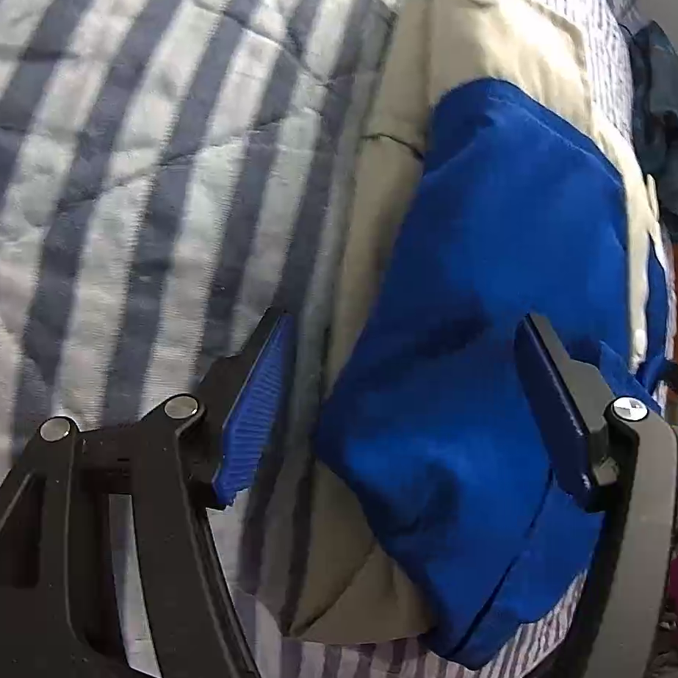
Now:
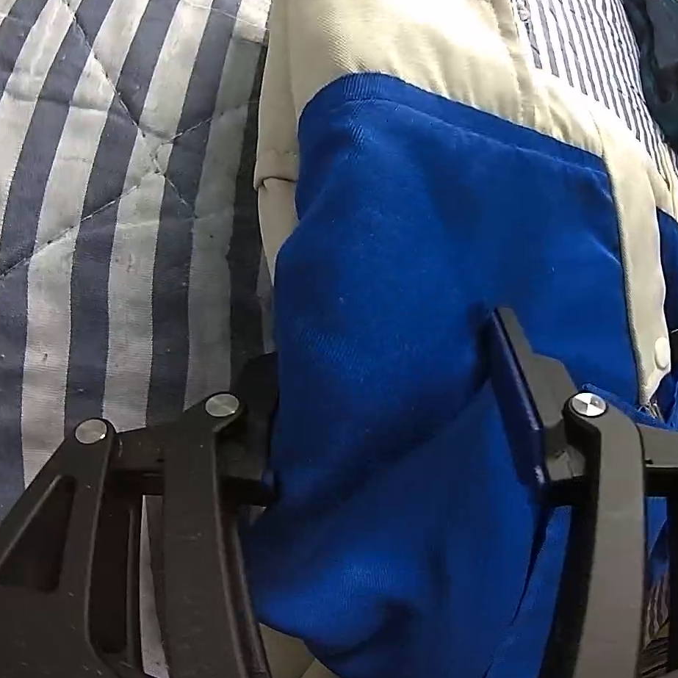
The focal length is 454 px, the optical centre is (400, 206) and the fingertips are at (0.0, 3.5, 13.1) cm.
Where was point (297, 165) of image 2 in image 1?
[421, 134]
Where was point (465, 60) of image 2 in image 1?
[556, 80]
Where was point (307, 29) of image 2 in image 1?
[453, 30]
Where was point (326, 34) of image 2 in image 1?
[472, 40]
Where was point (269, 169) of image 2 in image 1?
[385, 128]
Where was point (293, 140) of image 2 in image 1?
[423, 112]
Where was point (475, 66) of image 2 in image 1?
[562, 86]
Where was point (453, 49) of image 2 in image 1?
[550, 70]
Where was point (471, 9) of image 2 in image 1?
[560, 38]
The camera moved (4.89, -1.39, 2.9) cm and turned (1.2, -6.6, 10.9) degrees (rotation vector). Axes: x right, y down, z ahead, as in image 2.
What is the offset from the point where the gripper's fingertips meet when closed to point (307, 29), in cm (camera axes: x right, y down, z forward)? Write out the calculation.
Match in image 1: (453, 30)
Lens distortion: significant, but it mostly cancels in the depth
Without the rotation = (453, 30) rotated by (-1.2, 6.6, -10.9) degrees = (472, 26)
Disparity in x = 472 - 307 = 165 px
Pixels from centre = 472 - 400 = 72 px
Depth = (focal length * move right - pixels from centre * move ahead) / disparity = (454 * 4.89 - 72 * 2.9) / 165 = (2220.06 - 208.8) / 165 = 2011.26 / 165 = 12.2 cm
Right of the camera ~ -2.7 cm
Down from the camera ~ -5.1 cm
From the fingertips = (right, down, depth) - fingertips = (-2.7, -5.1, 12.2) - (0.0, 3.5, 13.1) = (-2.7, -8.6, -0.9) cm
Between the fingers? no
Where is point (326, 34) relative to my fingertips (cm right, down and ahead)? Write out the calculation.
Match in image 1: (472, 40)
Lens distortion: small
Without the rotation = (472, 40) rotated by (-1.2, 6.6, -10.9) degrees = (493, 32)
Disparity in x = 493 - 326 = 167 px
Pixels from centre = 493 - 400 = 93 px
Depth = (focal length * move right - pixels from centre * move ahead) / disparity = (454 * 4.89 - 93 * 2.9) / 167 = (2220.06 - 269.7) / 167 = 1950.36 / 167 = 11.7 cm
Right of the camera ~ -2.0 cm
Down from the camera ~ -4.7 cm
From the fingertips = (right, down, depth) - fingertips = (-2.0, -4.7, 11.7) - (0.0, 3.5, 13.1) = (-2.0, -8.2, -1.4) cm
Between the fingers? no
